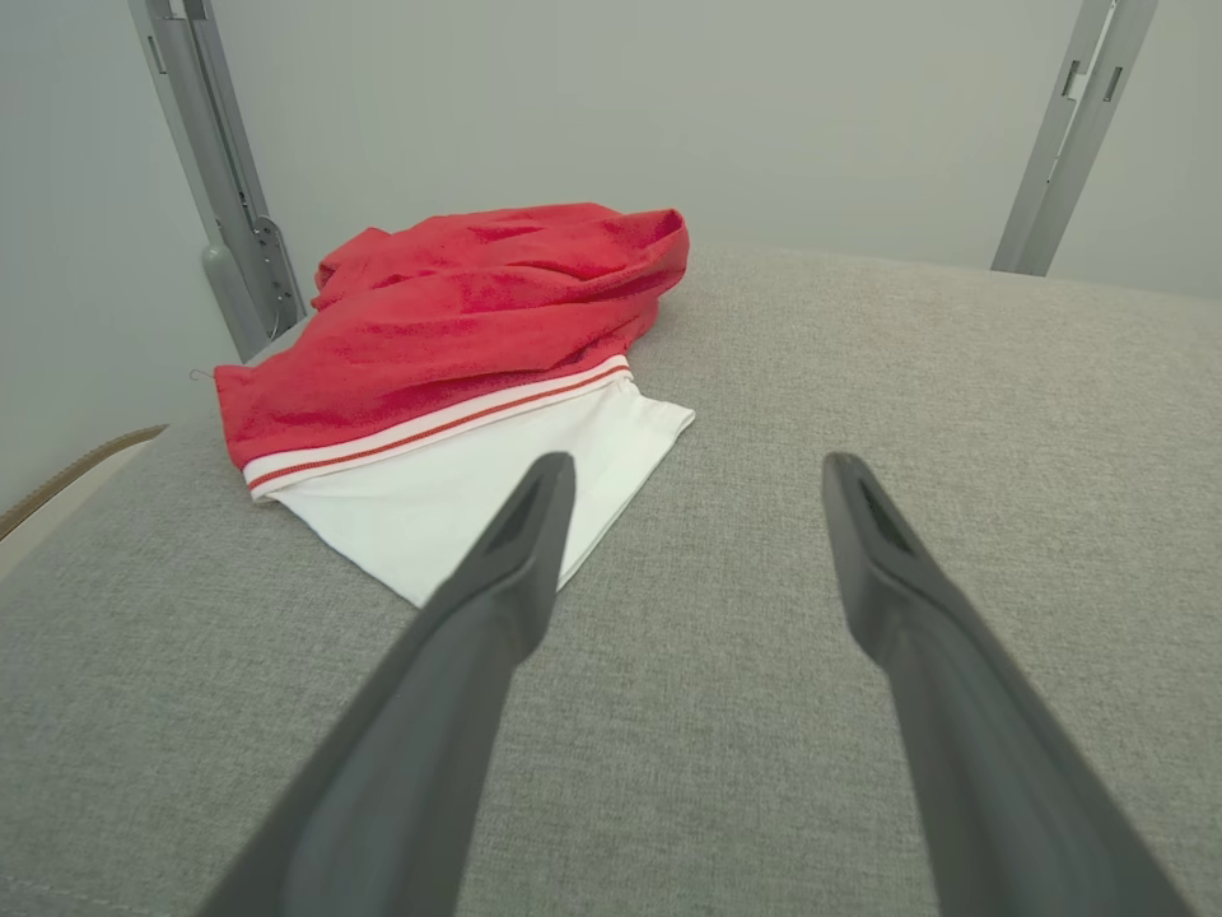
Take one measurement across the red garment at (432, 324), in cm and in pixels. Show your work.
True size ≈ 19.5 cm
Endpoints: (282, 353), (679, 277)
Apparent size = sqrt((679 - 282)^2 + (353 - 277)^2) = 404 px
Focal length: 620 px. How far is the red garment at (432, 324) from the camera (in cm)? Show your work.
Depth = focal length * true size / apparent size = 620 * 19.5 / 404 = 29.9 cm
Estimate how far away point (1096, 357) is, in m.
0.359
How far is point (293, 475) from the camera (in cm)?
23.9
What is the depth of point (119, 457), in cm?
56.8
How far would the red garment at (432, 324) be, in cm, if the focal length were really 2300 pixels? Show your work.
Depth = focal length * true size / apparent size = 2300 * 19.5 / 404 = 111.0 cm
